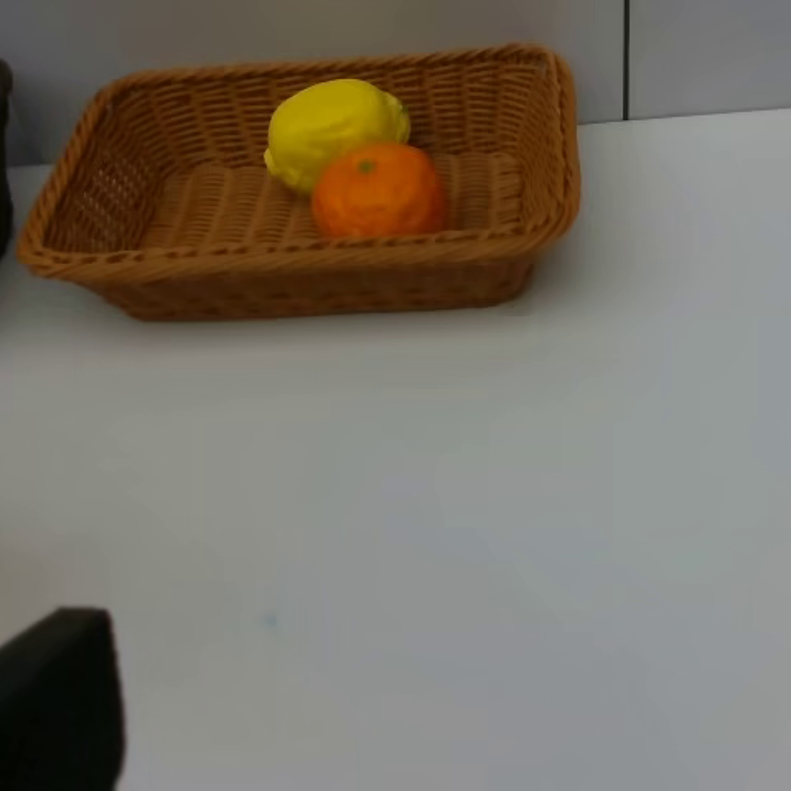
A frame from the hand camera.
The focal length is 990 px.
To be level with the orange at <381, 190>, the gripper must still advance 43.4 cm.
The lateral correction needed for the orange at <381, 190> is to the left.
